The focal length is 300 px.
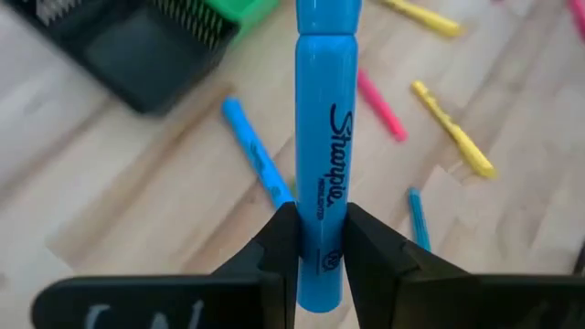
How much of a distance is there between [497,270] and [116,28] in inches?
17.69

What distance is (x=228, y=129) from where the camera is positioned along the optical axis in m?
0.28

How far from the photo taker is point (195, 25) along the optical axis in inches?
10.86

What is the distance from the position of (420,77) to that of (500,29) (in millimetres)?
155

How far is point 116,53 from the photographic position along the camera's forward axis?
0.27 meters

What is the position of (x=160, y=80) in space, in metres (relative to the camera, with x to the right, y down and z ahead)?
(-0.123, -0.079, 0.270)

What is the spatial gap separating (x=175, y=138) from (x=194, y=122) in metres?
0.02

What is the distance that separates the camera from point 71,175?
24.0 centimetres

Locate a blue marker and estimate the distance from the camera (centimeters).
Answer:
[325,137], 8.0 centimeters

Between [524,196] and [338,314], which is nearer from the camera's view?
[338,314]

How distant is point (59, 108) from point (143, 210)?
0.372 ft

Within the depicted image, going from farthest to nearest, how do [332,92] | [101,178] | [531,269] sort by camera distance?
[531,269] → [101,178] → [332,92]

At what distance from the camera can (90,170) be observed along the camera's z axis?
0.799 ft

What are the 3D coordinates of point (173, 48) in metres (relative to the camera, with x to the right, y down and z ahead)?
(-0.116, -0.113, 0.280)

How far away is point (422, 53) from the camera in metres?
0.35

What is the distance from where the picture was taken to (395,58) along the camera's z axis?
33.9 cm

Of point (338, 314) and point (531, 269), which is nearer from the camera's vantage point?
point (338, 314)

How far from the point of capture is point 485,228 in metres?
0.32
